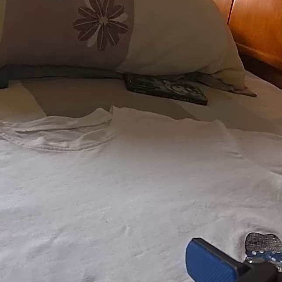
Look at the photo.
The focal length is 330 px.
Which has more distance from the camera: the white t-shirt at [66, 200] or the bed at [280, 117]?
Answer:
The bed
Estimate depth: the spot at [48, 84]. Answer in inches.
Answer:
21.6 in
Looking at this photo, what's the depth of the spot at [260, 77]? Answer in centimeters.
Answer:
99.7 cm
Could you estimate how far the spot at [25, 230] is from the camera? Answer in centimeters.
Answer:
24.5 cm
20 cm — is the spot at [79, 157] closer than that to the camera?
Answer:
No
